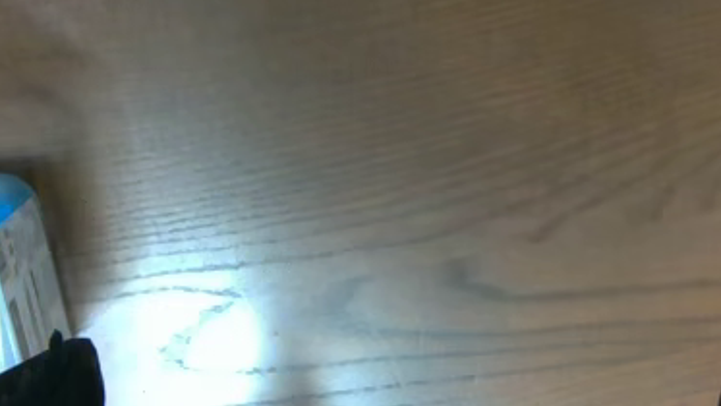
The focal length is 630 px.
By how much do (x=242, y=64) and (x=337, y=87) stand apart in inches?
1.97

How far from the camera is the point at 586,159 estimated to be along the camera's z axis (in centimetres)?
35.6

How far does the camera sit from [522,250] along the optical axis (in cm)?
37.1

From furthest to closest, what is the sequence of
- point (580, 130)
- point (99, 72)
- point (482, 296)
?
point (482, 296) > point (580, 130) > point (99, 72)

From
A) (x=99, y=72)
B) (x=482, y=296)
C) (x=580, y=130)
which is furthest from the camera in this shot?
(x=482, y=296)

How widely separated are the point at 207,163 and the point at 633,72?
0.24 metres

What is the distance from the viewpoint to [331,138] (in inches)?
13.44

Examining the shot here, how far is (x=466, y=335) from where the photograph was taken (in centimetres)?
38.6

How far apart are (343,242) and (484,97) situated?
0.373 feet

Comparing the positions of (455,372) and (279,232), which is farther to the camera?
(455,372)

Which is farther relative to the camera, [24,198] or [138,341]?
[138,341]

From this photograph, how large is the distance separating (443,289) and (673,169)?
0.511 feet

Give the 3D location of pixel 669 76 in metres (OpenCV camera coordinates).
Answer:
(0.178, -0.073, 0.344)

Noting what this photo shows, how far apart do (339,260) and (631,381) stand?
213 millimetres

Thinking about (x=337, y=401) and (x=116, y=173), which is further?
(x=337, y=401)

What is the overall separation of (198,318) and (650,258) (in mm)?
274

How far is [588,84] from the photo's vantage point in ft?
1.12

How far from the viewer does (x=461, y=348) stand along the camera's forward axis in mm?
388

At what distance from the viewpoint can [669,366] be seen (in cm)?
40.5

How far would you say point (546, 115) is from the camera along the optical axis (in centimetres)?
34.6

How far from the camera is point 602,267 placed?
37.9 centimetres

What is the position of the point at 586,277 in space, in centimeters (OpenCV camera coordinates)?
(14.0, 4.6, 38.0)

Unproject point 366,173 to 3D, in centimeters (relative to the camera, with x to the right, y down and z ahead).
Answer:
(0.4, -1.7, 34.9)
